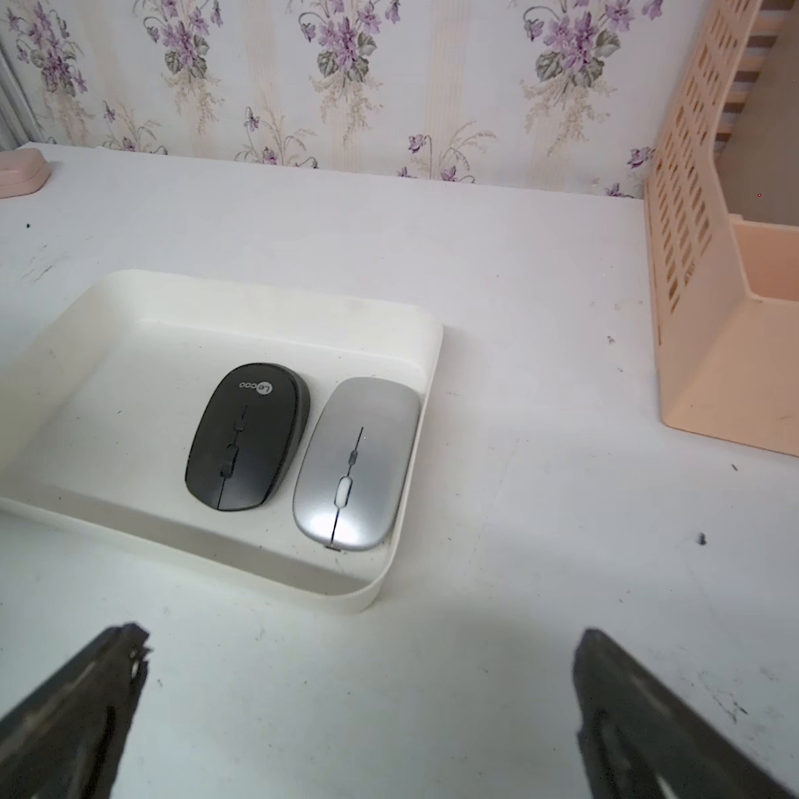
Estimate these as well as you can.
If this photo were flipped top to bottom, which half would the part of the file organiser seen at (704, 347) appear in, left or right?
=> Right.
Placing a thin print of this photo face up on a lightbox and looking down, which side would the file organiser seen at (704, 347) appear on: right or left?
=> Right.
